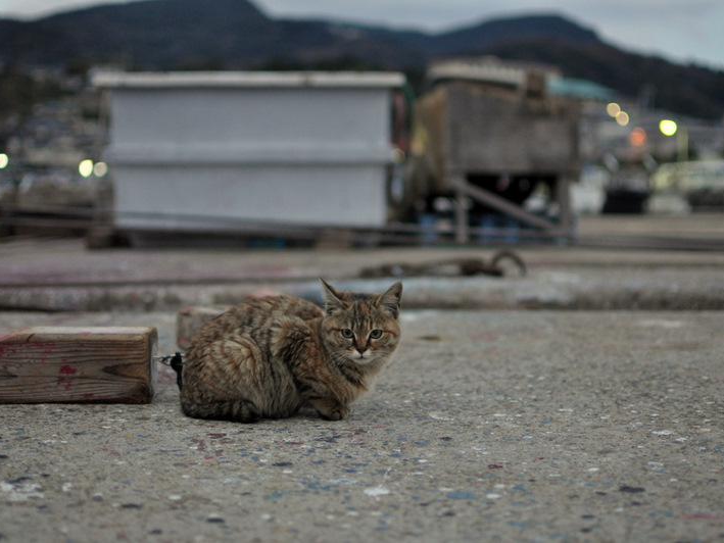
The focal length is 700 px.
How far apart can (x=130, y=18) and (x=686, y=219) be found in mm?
28685

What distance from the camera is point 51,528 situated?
1.81 metres

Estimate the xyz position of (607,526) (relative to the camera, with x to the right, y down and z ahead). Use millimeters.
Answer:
(649, 675, 1857)

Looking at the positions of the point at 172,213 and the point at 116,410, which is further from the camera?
the point at 172,213

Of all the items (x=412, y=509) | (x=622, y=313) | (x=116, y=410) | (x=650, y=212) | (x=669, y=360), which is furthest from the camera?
(x=650, y=212)

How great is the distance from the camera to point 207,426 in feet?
9.07

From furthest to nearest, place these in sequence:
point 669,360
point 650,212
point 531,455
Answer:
point 650,212 → point 669,360 → point 531,455

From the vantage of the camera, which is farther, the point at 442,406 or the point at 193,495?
the point at 442,406

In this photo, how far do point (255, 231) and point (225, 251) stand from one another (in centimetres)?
115

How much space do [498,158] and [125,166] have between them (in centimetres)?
516

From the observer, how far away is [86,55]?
96.2 feet

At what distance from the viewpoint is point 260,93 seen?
31.2 ft

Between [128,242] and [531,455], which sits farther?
[128,242]

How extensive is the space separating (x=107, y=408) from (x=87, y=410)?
81 mm

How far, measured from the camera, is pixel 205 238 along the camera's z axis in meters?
9.91

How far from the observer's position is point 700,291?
562 centimetres

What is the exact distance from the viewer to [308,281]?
5.93 meters

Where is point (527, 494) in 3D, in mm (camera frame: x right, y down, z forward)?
(491, 663, 2087)

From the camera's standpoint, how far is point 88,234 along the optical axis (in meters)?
9.89

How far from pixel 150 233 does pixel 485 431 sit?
25.9ft

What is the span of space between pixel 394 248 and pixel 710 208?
73.2 ft

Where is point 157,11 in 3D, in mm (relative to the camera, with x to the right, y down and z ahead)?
(-11460, -14587, 39724)

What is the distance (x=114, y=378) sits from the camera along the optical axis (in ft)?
9.87
